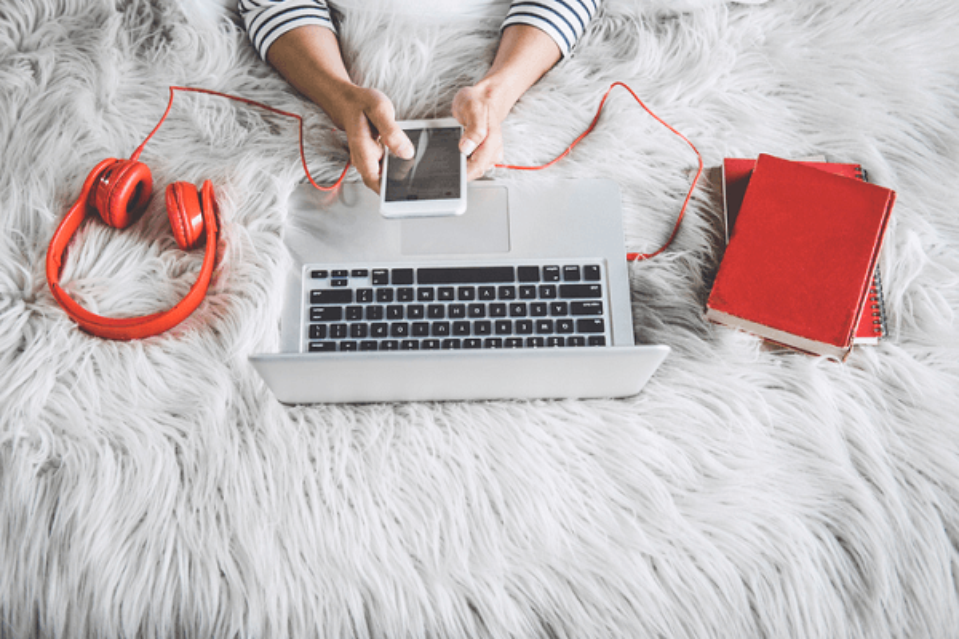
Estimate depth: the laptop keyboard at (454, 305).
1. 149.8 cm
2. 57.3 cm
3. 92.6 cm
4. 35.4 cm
2
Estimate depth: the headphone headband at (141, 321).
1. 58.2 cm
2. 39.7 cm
1
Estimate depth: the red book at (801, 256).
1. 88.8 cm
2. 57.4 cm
2
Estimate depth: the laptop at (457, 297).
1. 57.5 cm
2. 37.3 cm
1
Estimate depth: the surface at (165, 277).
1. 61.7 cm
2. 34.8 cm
1
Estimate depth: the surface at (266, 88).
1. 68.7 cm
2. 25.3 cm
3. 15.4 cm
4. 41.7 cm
1
